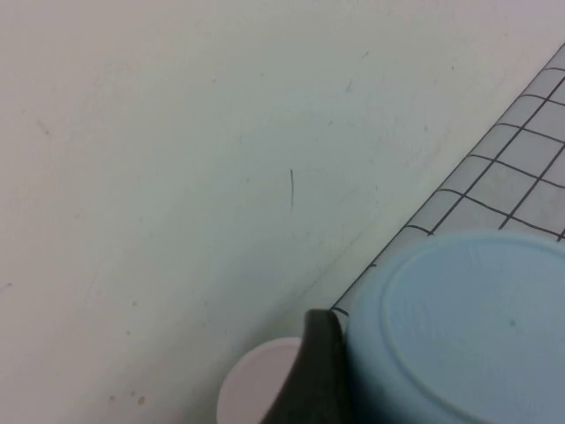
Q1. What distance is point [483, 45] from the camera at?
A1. The camera is 0.478m from point [483, 45].

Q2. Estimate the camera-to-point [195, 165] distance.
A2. 0.293m from the camera.

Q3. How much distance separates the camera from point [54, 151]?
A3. Approximately 0.233m.

